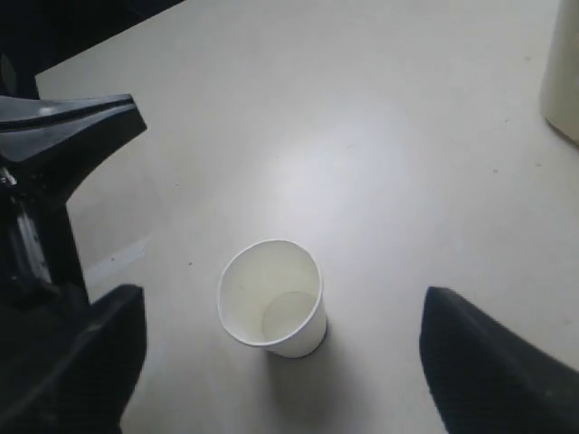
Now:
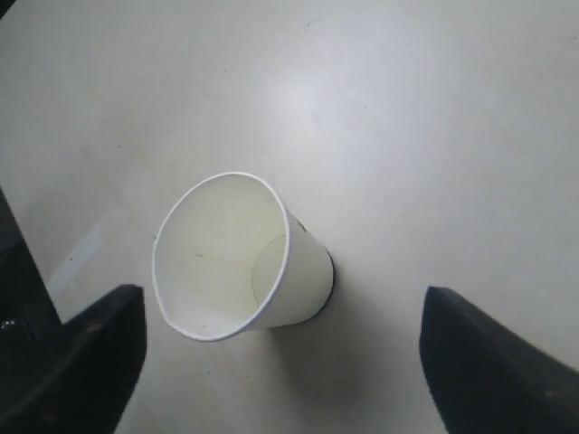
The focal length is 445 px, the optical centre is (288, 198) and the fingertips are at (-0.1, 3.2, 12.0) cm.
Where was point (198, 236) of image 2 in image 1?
[247, 275]
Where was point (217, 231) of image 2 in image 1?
[258, 276]
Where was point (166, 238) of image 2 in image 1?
[230, 269]
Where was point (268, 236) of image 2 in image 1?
[285, 289]
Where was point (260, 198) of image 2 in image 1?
[297, 263]
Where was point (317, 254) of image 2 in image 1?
[323, 314]
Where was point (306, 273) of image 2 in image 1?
[318, 322]
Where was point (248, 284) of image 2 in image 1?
[260, 318]
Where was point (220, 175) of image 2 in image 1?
[279, 239]
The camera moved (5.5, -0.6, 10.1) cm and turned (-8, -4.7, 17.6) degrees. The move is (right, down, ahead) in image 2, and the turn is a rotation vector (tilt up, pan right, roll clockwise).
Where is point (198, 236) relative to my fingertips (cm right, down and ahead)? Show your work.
Match in image 1: (247, 275)
Lens distortion: small
With the camera's turn undone = (247, 275) rotated by (8, 4.7, -17.6) degrees = (299, 216)
Shift in x = 299 - 198 = 101 px
Pixels from centre = 299 - 288 = 11 px
Depth = (focal length * move right - pixels from centre * move ahead) / shift = (445 * 5.5 - 11 * 10.1) / 101 = (2447.5 - 111.1) / 101 = 2336.4 / 101 = 23.1 cm
Right of the camera = (x - centre x) * depth / focal length = (198 - 288) * 23.1 / 445 = -4.7 cm
Down from the camera = (y - centre y) * depth / focal length = (236 - 198) * 23.1 / 445 = 2.0 cm
From the fingertips = (right, down, depth) - fingertips = (-4.7, 2.0, 23.1) - (-0.1, 3.2, 12.0) = (-4.6, -1.2, 11.1) cm
Would closing now pinch that exact spot? no
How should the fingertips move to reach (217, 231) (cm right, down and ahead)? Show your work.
Match in image 1: (258, 276)
Lens distortion: small
With the camera's turn undone = (258, 276) rotated by (8, 4.7, -17.6) degrees = (309, 214)
Shift in x = 309 - 217 = 92 px
Pixels from centre = 309 - 288 = 21 px
Depth = (focal length * move right - pixels from centre * move ahead) / shift = (445 * 5.5 - 21 * 10.1) / 92 = (2447.5 - 212.1) / 92 = 2235.4 / 92 = 24.3 cm
Right of the camera = (x - centre x) * depth / focal length = (217 - 288) * 24.3 / 445 = -3.9 cm
Down from the camera = (y - centre y) * depth / focal length = (231 - 198) * 24.3 / 445 = 1.8 cm
From the fingertips = (right, down, depth) - fingertips = (-3.9, 1.8, 24.3) - (-0.1, 3.2, 12.0) = (-3.8, -1.4, 12.3) cm
Would closing now pinch that exact spot? no
